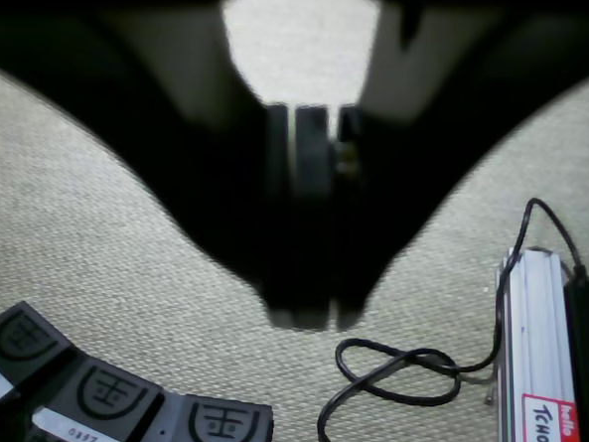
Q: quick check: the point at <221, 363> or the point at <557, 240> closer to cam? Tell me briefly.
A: The point at <221, 363>, by the look of it.
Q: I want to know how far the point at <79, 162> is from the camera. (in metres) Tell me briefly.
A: Roughly 0.786 meters from the viewpoint.
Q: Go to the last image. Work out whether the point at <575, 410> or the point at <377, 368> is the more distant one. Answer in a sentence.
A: The farther one is the point at <377, 368>.
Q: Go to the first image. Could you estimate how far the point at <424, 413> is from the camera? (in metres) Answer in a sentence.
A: Its depth is about 0.566 meters.
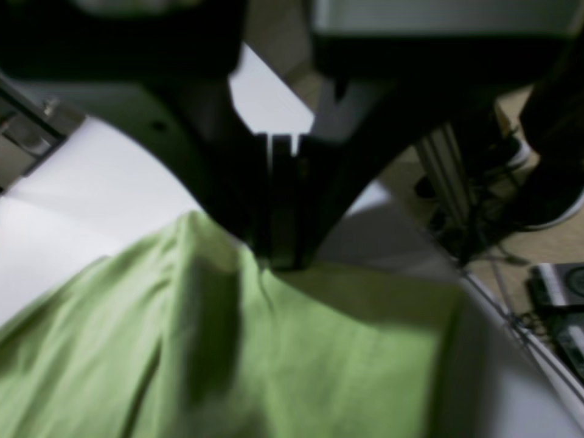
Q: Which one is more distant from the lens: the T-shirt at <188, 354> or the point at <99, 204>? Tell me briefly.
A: Probably the point at <99, 204>.
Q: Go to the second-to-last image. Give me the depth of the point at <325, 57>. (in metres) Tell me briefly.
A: Estimated at 0.964 meters.
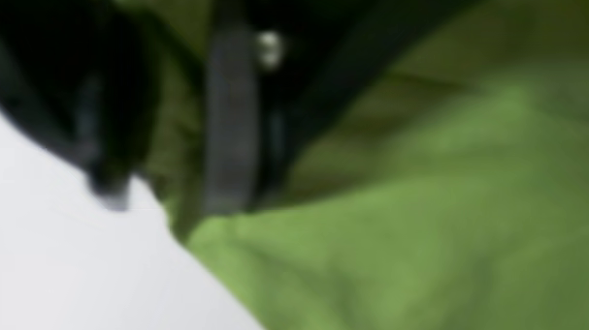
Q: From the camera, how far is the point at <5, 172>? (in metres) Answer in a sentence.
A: That's 0.100 meters.
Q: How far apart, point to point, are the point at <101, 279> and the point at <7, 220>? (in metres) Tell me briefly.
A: Around 0.024 meters, point to point.
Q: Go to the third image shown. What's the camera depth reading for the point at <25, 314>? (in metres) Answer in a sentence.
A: It's roughly 0.103 meters from the lens.
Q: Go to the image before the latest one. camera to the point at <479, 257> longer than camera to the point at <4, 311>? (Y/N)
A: Y.
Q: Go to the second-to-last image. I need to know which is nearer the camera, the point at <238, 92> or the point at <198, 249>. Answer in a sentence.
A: Pretty sure it's the point at <198, 249>.
